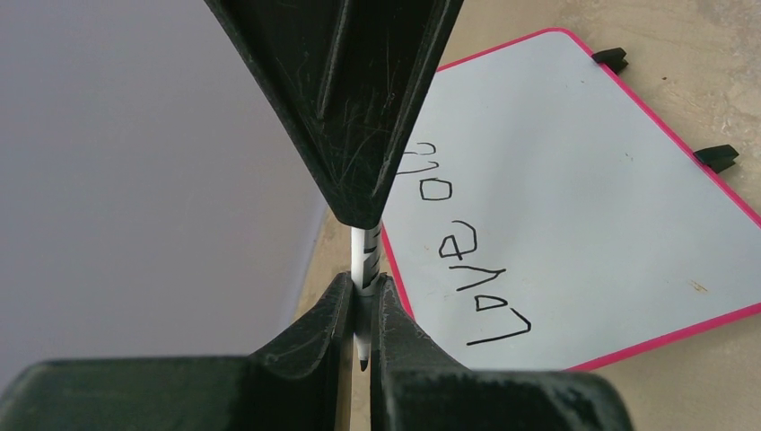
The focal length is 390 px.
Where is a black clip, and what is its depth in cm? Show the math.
Position in the image: (717, 156)
Opposite edges: (701, 162), (737, 155)
Size in the image = √((737 - 701)² + (162 - 155)²) = 37 px
Actual size ≈ 3.0 cm
Depth = focal length × actual size / size in the image = 390 × 3.0 / 37 = 31.6 cm
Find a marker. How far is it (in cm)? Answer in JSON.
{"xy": [365, 244], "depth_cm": 12.1}
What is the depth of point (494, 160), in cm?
37.0
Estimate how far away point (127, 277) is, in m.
0.578
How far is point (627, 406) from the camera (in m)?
0.334
